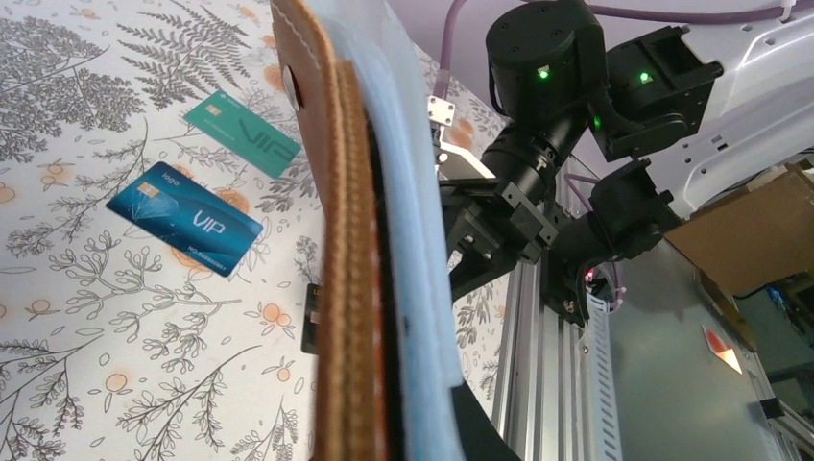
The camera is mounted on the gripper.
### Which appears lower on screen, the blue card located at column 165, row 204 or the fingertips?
The fingertips

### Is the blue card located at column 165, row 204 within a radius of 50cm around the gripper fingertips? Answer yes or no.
Yes

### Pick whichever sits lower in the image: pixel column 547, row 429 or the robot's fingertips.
Pixel column 547, row 429

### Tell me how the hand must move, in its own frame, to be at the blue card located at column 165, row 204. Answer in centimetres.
Left 16.9cm, down 3.1cm, forward 18.7cm

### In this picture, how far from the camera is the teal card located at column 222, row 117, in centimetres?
34.8cm

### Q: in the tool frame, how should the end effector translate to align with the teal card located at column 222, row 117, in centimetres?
Left 16.3cm, up 1.0cm

